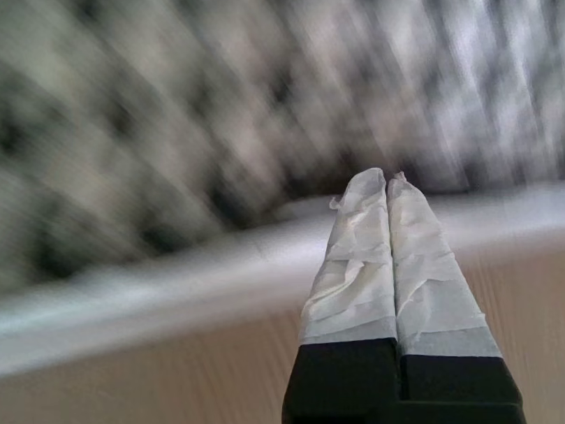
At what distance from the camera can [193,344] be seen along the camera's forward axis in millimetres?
284

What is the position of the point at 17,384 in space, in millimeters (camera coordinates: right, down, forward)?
(-142, 94, 265)

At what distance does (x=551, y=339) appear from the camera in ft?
1.046

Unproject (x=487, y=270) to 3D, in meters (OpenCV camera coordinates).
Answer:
(0.154, 0.044, 0.325)

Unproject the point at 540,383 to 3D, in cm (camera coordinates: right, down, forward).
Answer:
(18.6, 12.4, 30.8)

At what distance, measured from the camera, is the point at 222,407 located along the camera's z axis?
0.907 feet

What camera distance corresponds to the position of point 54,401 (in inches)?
10.45

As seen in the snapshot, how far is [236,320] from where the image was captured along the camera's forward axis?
29.0 cm

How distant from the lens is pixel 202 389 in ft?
0.910

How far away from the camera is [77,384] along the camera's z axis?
0.883 ft

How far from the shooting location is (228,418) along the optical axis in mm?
275

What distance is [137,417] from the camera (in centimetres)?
26.9

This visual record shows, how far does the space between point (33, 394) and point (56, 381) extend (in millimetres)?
12

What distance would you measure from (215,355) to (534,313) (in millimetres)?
233
